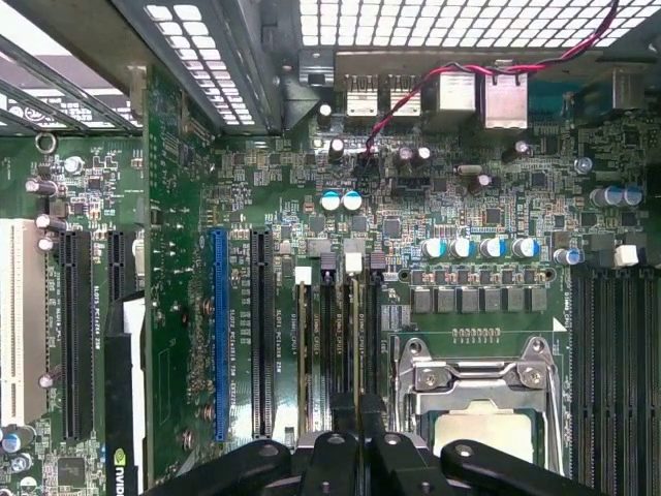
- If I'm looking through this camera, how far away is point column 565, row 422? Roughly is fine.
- 0.18 meters
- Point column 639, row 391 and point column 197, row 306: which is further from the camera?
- point column 639, row 391
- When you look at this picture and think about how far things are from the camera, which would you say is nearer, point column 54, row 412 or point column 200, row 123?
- point column 200, row 123
